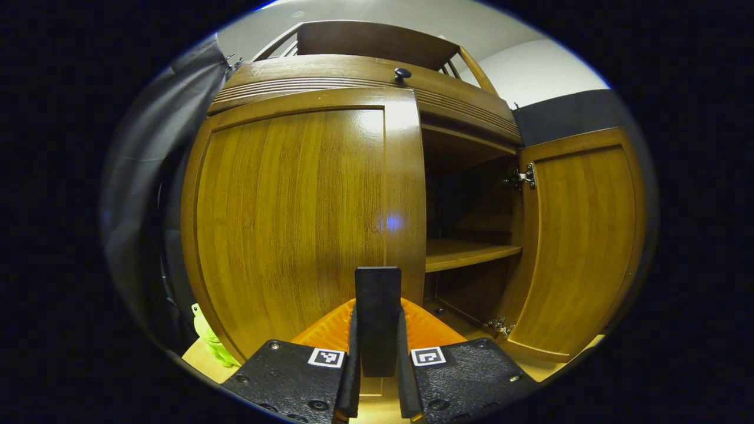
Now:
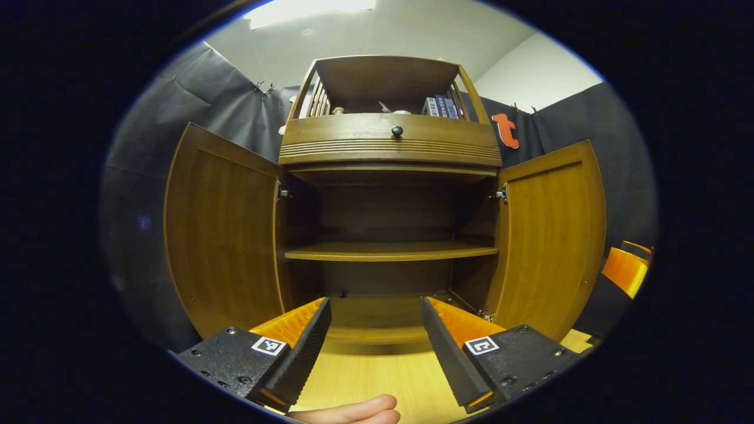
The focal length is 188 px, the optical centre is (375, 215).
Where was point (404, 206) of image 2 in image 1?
hidden
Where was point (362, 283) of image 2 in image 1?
hidden
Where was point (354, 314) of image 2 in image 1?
hidden
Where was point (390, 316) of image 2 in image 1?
hidden
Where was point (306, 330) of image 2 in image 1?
on the gripper
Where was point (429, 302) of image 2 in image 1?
moved
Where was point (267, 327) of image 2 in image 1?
on the gripper
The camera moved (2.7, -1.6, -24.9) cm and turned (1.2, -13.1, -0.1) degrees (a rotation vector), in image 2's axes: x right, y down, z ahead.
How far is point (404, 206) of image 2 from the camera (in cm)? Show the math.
Same point in image 1: hidden, so can't triangulate
Estimated depth ≈ 75.7 cm
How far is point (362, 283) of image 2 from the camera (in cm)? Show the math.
Same point in image 1: hidden, so can't triangulate
Estimated depth ≈ 77.5 cm
